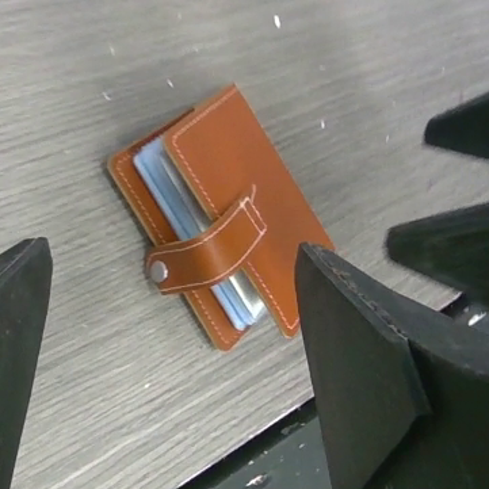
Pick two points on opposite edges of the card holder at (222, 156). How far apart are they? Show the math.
Actual span ≈ 10.3 cm
Edge pixels: (162, 127), (285, 335)
Apparent span = √((285 − 162)² + (335 − 127)²) = 242 px
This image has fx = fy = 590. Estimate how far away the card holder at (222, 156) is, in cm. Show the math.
Distance = focal length × actual span / apparent span = 590 × 10.3 / 242 = 25.1 cm
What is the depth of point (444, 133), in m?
0.250
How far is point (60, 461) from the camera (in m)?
0.234
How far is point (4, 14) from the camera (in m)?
0.252
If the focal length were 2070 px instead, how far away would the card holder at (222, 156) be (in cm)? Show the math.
Distance = focal length × actual span / apparent span = 2070 × 10.3 / 242 = 88.1 cm
